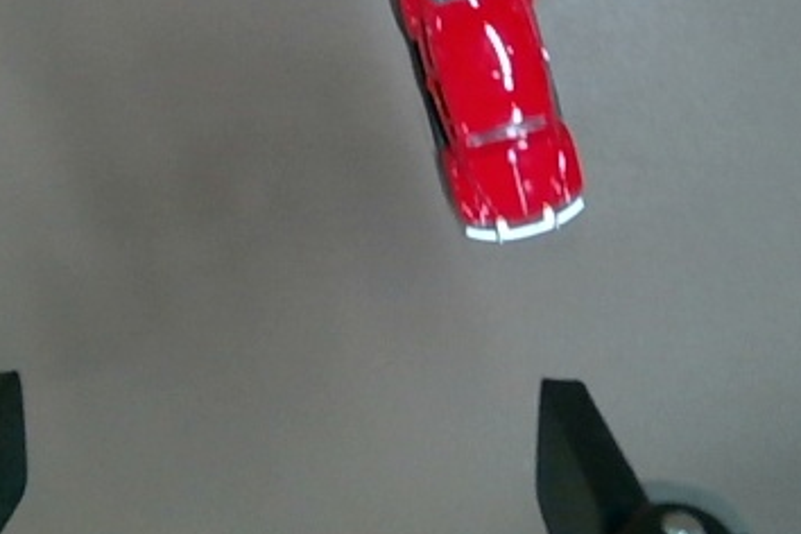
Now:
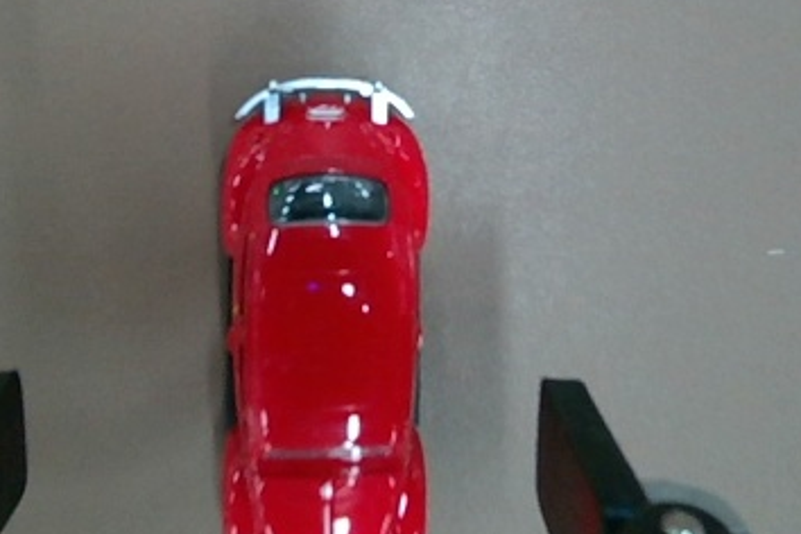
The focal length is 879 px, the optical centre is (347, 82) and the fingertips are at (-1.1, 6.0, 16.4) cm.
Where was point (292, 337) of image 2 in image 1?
[467, 72]
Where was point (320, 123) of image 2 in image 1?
out of view
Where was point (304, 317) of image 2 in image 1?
[471, 58]
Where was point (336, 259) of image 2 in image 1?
[480, 20]
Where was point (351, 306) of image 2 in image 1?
[497, 44]
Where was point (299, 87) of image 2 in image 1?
out of view
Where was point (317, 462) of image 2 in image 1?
[501, 143]
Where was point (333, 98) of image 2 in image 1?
out of view
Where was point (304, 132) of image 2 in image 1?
out of view
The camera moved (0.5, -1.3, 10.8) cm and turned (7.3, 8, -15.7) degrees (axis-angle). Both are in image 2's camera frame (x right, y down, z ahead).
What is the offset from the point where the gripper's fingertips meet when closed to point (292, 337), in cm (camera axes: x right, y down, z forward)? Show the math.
Match in image 1: (467, 72)
Lens distortion: small
Without the rotation = (467, 72) rotated by (-7.3, -8, 15.7) degrees = (328, 199)
Parallax in y = 199 - 337 = -138 px
Pixels from centre = 199 - 82 = 117 px
Depth = (focal length * move down - pixels from centre * move ahead) / parallax = (879 * (-1.3) - 117 * 10.8) / (-138) = (-1142.7 - 1263.6) / (-138) = -2406.3 / (-138) = 17.4 cm
Right of the camera = (x - centre x) * depth / focal length = (292 - 347) * 17.4 / 879 = -1.1 cm
Down from the camera = (y - centre y) * depth / focal length = (337 - 82) * 17.4 / 879 = 5.0 cm
Offset = (right, down, depth) - fingertips = (-1.1, 5.0, 17.4) - (-1.1, 6.0, 16.4) = (0.0, -1.0, 1.0) cm
Would the fingertips close on that exact spot? maybe
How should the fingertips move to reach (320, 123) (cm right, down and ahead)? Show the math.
Match in image 1: out of view, so can't triangulate
Depth by eye: about 18.4 cm
Right of the camera = (x - centre x) * depth / focal length = (320 - 347) * 18.4 / 879 = -0.6 cm
Down from the camera = (y - centre y) * depth / focal length = (123 - 82) * 18.4 / 879 = 0.9 cm
Offset = (right, down, depth) - fingertips = (-0.6, 0.9, 18.4) - (-1.1, 6.0, 16.4) = (0.5, -5.1, 2.0) cm
Would the fingertips close on that exact spot? no
